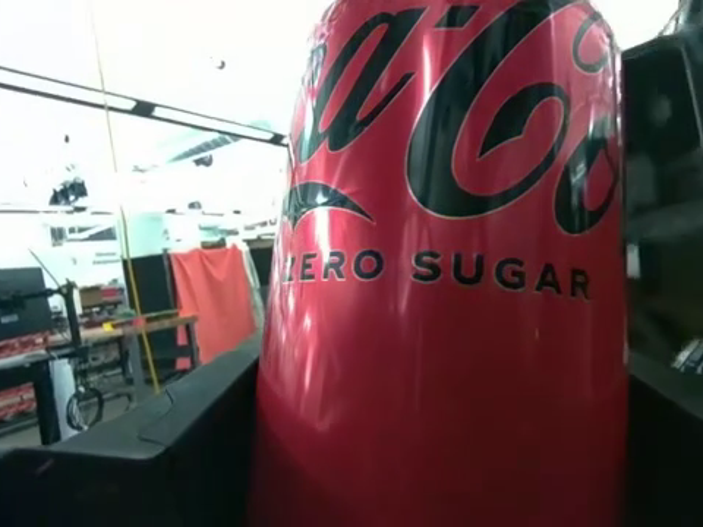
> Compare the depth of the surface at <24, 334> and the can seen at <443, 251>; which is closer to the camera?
Going with the can seen at <443, 251>.
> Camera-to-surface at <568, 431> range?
Approximately 2.5 inches.
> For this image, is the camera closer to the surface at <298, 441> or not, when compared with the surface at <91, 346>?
yes
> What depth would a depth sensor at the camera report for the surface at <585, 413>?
I'd estimate 2.5 inches.
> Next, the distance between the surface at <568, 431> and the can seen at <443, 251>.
~1.2 inches
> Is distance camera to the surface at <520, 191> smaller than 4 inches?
yes
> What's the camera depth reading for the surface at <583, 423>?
That's 2.5 inches.
